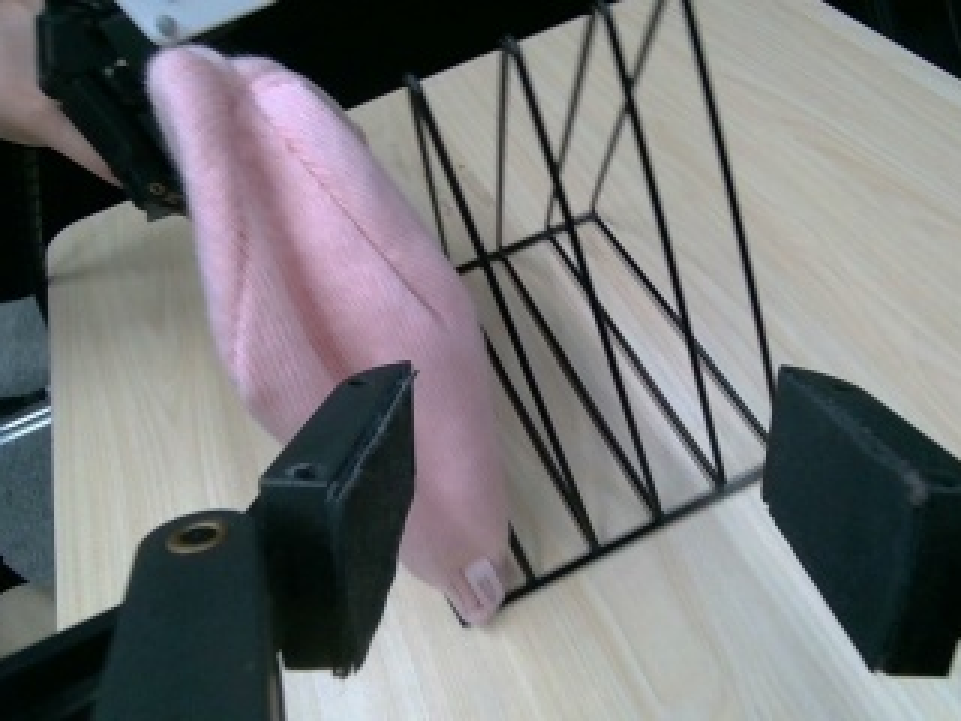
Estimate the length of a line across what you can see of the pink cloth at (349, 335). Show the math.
Physical span ≈ 20.6 cm
Edge pixels: (178, 50), (500, 586)
Span in the image = √((500 − 178)² + (586 − 50)²) = 625 px
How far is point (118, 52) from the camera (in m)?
0.27
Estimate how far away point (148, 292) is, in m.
0.41
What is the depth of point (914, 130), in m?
0.41
